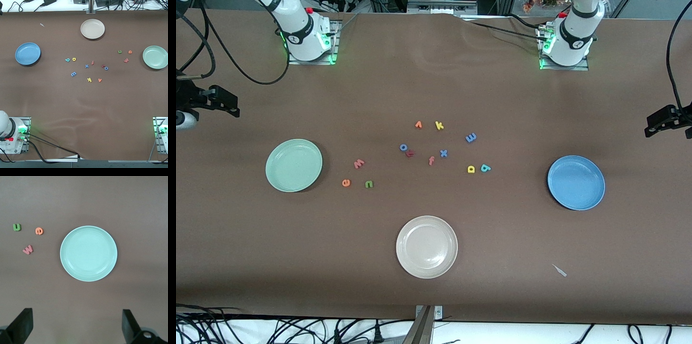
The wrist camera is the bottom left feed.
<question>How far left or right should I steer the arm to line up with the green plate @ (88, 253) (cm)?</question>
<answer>right 1.3</answer>
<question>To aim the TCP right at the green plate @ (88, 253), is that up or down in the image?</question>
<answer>up</answer>
